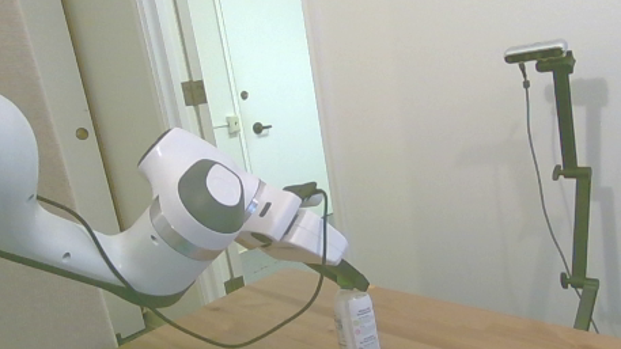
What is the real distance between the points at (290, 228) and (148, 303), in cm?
18.3
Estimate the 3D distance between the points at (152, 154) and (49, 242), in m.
0.149
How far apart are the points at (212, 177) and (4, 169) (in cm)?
20.7
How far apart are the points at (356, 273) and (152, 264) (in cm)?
29.2
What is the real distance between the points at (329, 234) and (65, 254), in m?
0.289
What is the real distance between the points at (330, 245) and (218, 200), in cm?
15.6
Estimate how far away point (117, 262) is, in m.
0.592
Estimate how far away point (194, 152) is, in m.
0.638
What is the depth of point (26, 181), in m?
0.452
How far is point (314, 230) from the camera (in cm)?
66.1
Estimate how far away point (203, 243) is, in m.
0.579
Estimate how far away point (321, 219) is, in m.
0.667
